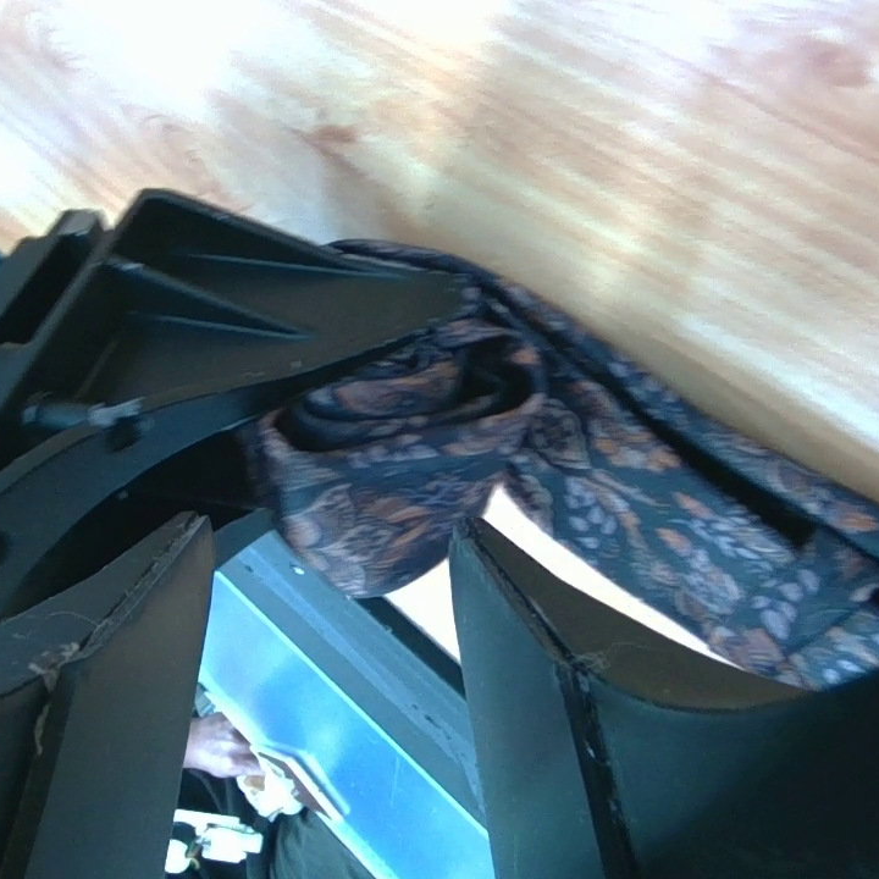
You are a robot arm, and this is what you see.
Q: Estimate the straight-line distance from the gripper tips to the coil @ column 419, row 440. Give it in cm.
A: From the fingertips, the distance to the coil @ column 419, row 440 comes to 3.3 centimetres.
